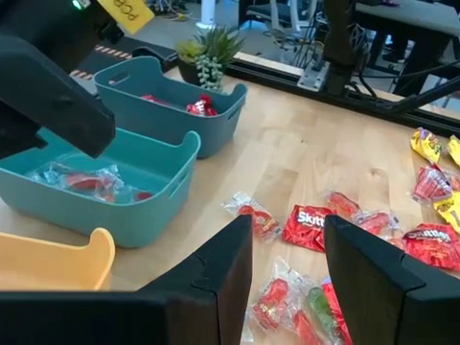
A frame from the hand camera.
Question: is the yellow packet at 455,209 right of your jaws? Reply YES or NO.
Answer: YES

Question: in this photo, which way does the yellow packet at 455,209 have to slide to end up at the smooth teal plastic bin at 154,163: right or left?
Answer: left

